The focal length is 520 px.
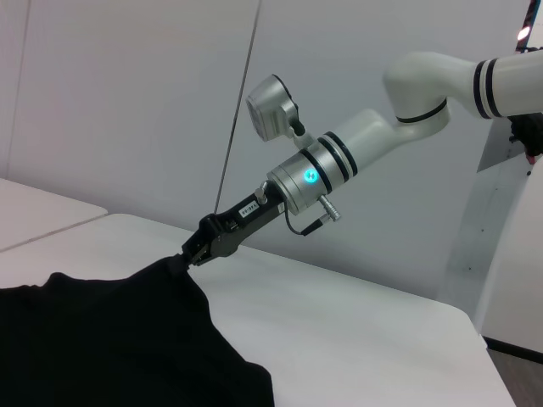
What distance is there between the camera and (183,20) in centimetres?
82.1

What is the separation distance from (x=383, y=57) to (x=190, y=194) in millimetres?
378

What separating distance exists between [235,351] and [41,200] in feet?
1.647

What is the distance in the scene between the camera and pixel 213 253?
558mm

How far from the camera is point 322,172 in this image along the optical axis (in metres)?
0.536

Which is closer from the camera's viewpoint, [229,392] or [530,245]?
[229,392]

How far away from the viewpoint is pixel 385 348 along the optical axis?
0.574 meters

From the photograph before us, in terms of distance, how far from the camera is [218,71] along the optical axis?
0.828m

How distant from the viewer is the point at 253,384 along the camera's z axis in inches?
16.27

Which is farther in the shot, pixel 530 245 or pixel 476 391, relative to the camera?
pixel 530 245

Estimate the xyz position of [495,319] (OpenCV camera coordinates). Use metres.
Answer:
(0.920, 0.454, 2.098)

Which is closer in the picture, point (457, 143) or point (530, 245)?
point (457, 143)

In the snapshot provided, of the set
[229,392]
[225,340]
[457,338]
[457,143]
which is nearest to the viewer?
[229,392]

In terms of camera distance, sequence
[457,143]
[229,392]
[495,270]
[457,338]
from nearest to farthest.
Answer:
[229,392], [457,338], [457,143], [495,270]

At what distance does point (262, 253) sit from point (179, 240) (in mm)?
135

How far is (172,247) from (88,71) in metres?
0.339

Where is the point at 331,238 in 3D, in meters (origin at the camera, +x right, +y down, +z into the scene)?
(0.106, 0.053, 0.840)

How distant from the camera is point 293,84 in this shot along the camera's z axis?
32.00 inches

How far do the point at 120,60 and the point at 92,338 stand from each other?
21.80 inches

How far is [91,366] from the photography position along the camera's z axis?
389 millimetres

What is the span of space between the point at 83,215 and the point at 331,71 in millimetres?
439

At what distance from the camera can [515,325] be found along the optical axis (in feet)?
6.899

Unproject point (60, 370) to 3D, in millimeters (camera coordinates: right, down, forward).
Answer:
(-148, 118, 376)
